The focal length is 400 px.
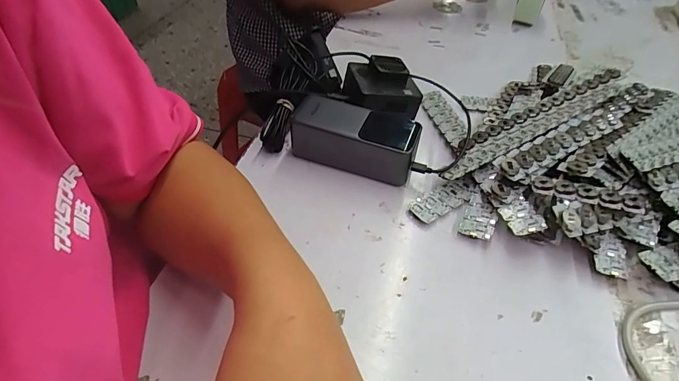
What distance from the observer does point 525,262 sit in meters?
0.350

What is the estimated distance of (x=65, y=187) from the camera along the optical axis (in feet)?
0.748

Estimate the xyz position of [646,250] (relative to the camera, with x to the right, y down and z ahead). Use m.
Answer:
(0.260, 0.051, 0.337)

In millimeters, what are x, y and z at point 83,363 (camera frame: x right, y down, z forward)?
(-131, 88, 203)

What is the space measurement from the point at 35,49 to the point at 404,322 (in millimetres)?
289

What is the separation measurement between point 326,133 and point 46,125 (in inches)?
9.22

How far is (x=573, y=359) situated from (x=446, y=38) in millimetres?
503

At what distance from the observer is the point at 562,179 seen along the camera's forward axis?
372mm

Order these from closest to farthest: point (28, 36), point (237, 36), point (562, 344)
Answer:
point (28, 36), point (562, 344), point (237, 36)

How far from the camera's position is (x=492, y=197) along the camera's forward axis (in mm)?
375

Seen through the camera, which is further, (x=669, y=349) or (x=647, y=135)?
(x=647, y=135)

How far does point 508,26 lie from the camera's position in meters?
0.666

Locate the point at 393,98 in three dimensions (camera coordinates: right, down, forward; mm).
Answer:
(59, -101, 440)

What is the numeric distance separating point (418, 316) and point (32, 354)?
0.801 ft

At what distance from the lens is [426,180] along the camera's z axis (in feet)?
1.343

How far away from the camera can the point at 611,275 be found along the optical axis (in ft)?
1.102

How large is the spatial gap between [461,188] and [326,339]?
0.257 metres

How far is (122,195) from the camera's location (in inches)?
11.10

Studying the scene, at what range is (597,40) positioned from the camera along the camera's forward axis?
0.697m

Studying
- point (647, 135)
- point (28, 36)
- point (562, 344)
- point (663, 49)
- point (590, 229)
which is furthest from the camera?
point (663, 49)

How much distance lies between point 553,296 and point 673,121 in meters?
0.264

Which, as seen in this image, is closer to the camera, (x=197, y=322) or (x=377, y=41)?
(x=197, y=322)

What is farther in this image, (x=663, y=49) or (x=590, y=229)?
(x=663, y=49)
